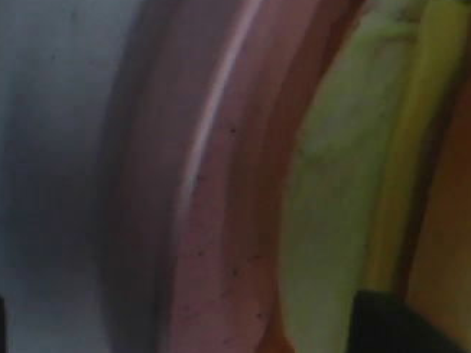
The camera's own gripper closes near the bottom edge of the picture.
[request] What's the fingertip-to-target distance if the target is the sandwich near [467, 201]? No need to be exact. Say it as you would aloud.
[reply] Seven centimetres
